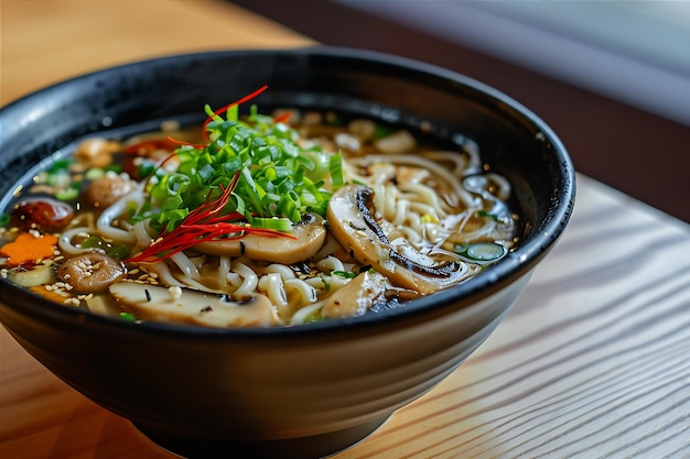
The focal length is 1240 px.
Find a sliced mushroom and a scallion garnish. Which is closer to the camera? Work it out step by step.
Sliced mushroom: at (193, 306), depth: about 35.7 cm
Scallion garnish: at (256, 166), depth: about 41.2 cm
Compare the depths: 35.7 < 41.2
Closer to the camera: sliced mushroom
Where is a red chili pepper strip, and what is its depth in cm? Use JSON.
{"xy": [203, 228], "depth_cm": 38.2}
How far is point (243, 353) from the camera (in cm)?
30.8
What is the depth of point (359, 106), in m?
0.503
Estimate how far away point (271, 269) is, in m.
0.386
